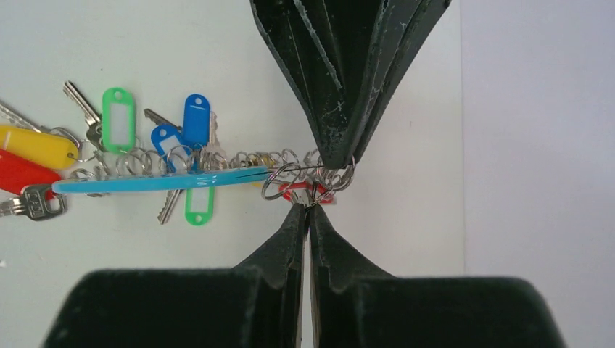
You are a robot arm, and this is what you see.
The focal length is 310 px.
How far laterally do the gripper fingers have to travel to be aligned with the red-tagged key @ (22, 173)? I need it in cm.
Left 18.3 centimetres.
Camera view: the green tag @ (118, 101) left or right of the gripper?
Left.
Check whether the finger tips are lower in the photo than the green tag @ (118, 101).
Yes.
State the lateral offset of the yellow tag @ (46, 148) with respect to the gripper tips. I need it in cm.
Left 17.4 centimetres.
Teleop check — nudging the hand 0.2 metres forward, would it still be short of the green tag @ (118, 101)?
No.
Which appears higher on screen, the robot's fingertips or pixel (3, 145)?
Pixel (3, 145).
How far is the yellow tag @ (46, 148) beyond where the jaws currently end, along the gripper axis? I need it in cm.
6.3 centimetres.
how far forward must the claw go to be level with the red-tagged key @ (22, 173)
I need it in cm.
4.6 centimetres.
